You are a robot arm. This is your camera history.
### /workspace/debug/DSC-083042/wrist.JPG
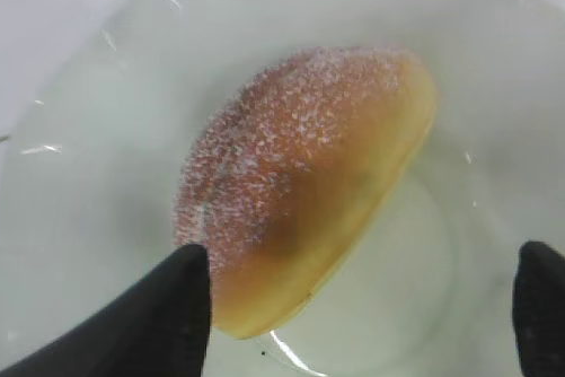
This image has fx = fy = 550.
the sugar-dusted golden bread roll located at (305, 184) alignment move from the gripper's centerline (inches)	0.6 to the left and 0.0 up
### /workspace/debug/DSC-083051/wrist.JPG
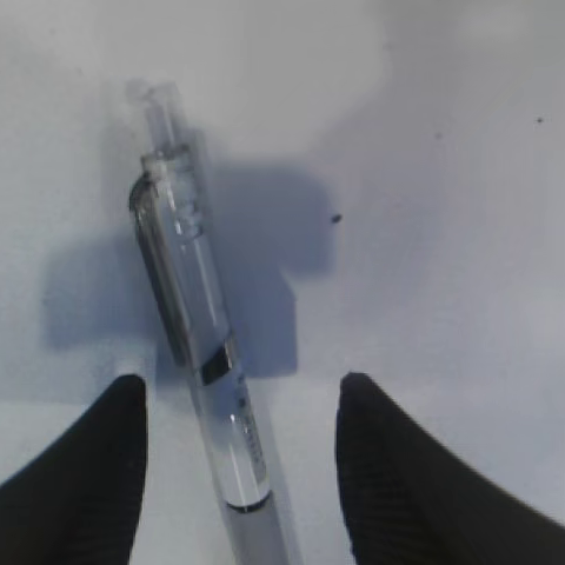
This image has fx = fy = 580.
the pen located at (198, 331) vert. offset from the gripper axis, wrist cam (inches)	0.6 up
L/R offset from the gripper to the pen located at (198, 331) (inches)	0.4 to the left
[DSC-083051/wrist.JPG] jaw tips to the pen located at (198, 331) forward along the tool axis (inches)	0.4
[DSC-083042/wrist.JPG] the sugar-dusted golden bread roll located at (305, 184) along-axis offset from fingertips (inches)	1.9
